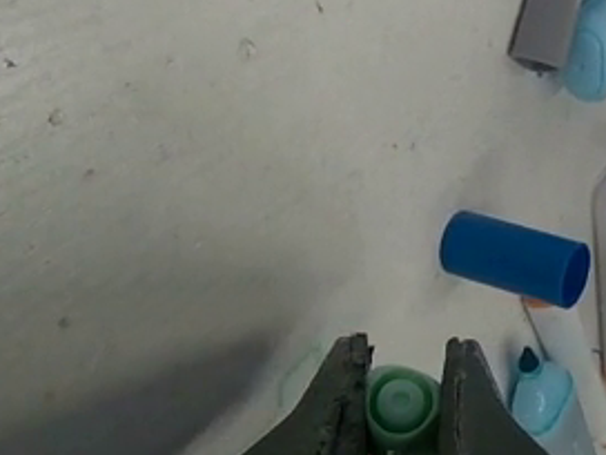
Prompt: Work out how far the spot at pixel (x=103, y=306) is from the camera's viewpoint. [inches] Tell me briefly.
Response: It's about 5.1 inches away.

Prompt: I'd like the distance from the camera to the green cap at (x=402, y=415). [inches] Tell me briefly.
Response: 5.0 inches from the camera.

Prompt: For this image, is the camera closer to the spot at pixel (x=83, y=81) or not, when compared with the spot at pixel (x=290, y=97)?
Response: yes

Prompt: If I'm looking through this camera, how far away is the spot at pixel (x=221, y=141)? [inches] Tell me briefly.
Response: About 5.4 inches.

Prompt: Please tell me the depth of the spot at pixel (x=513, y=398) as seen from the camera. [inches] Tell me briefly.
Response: Depth: 9.4 inches.

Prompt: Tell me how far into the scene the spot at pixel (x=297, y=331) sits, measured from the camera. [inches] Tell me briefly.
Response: 6.4 inches from the camera.

